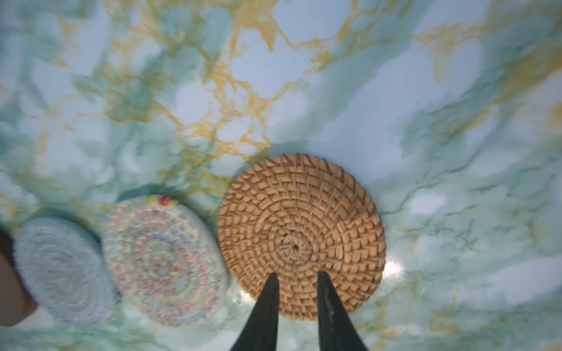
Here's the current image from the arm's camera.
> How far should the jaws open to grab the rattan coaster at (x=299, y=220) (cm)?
Approximately 10.0 cm.
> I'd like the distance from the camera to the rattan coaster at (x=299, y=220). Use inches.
About 4.5 in.
